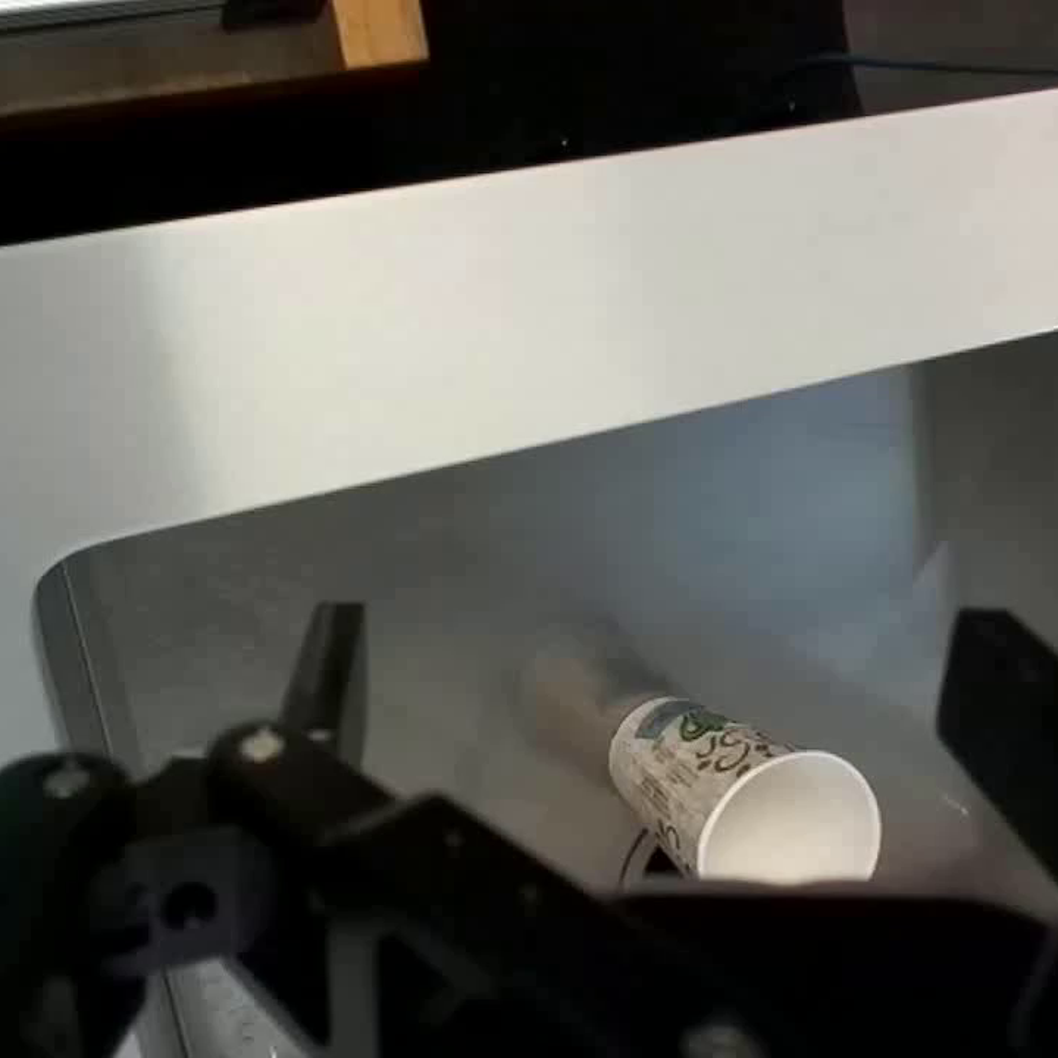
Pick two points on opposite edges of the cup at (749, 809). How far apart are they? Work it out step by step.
True size ≈ 13.0 cm
Endpoints: (609, 756), (876, 858)
Size in the image = √((876 - 609)² + (858 - 756)²) = 286 px
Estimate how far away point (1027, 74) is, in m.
0.60
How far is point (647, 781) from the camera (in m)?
0.50
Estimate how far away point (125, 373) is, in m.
0.31
